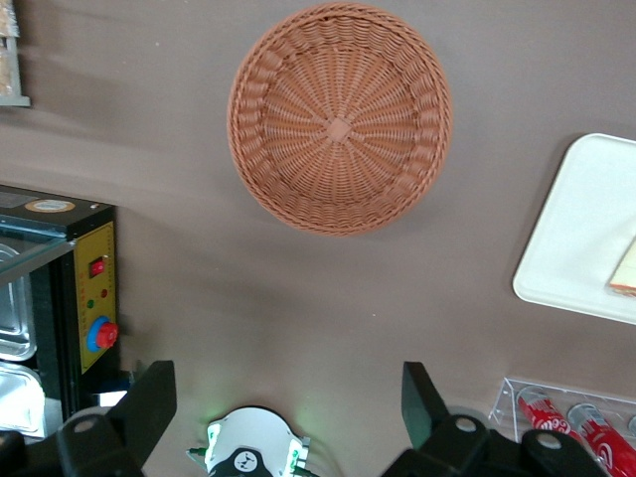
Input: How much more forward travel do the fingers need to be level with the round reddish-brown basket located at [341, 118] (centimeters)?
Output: Still 41.2 cm.
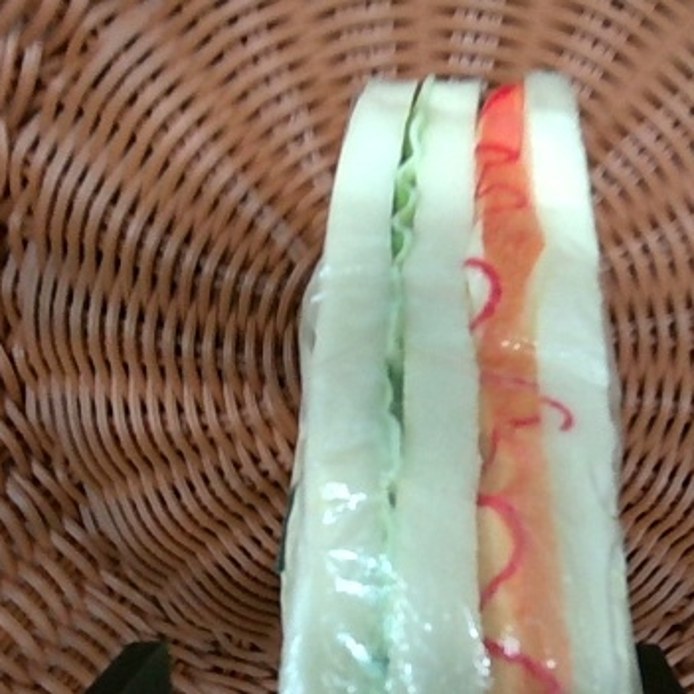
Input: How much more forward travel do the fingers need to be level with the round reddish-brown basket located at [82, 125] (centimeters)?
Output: Still 3.8 cm.
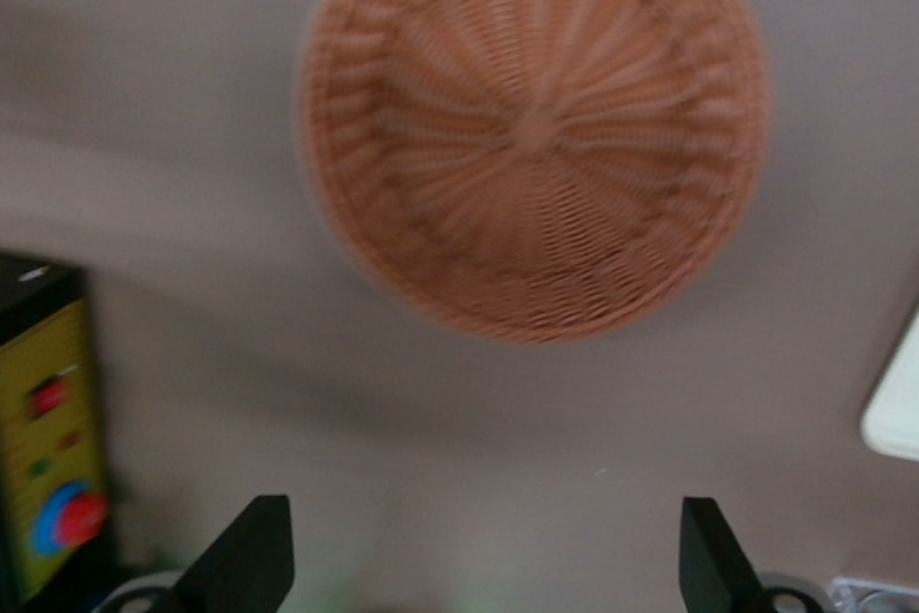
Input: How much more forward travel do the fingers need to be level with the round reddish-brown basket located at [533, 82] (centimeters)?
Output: Still 31.4 cm.
